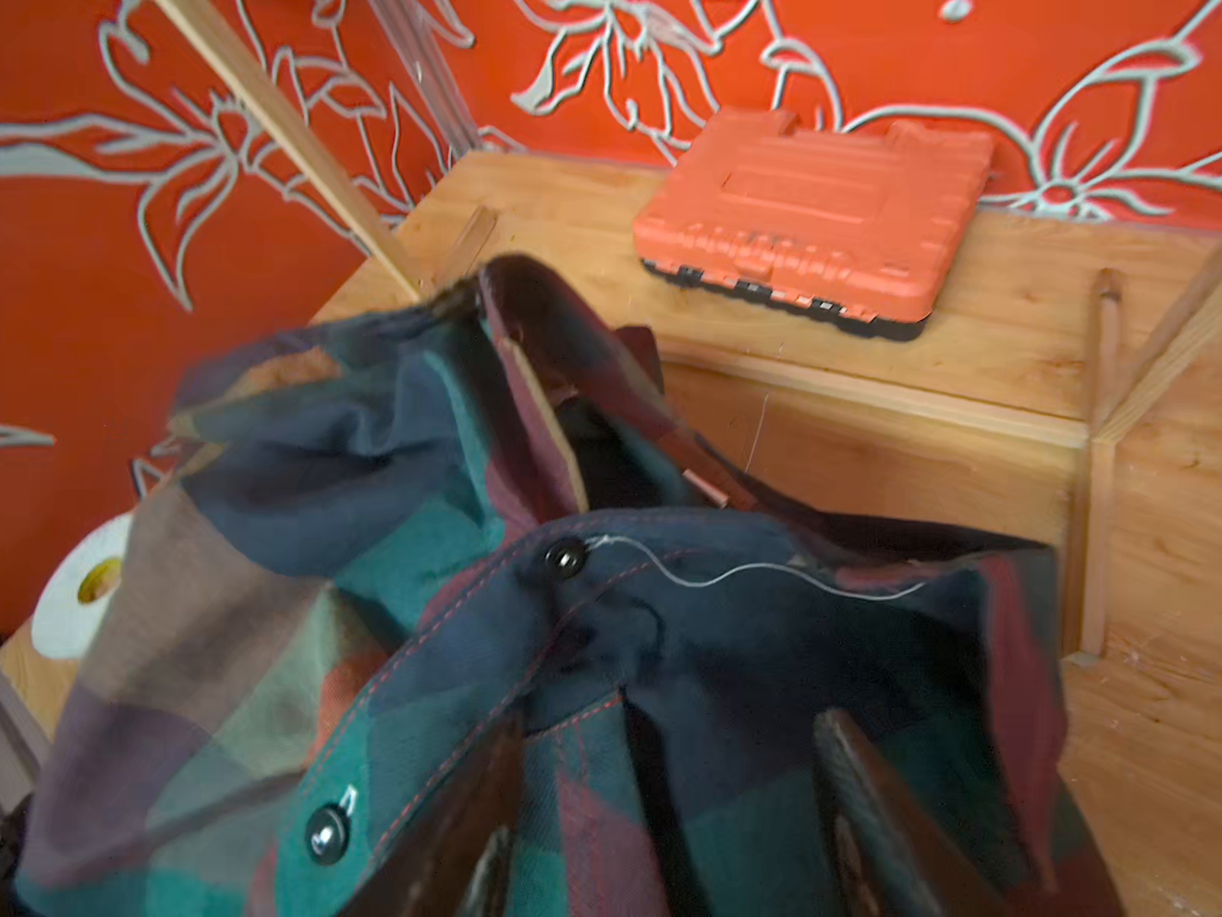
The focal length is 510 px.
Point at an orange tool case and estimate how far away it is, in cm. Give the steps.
Pixel: (819, 224)
Edge pixels: (676, 166), (957, 243)
Apparent size = sqrt((957 - 676)^2 + (243 - 166)^2) = 291 px
Real size: about 26.1 cm
Depth = focal length * real size / apparent size = 510 * 26.1 / 291 = 45.7 cm
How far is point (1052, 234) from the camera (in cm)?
43.4
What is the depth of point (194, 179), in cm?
52.2
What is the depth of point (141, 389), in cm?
53.3
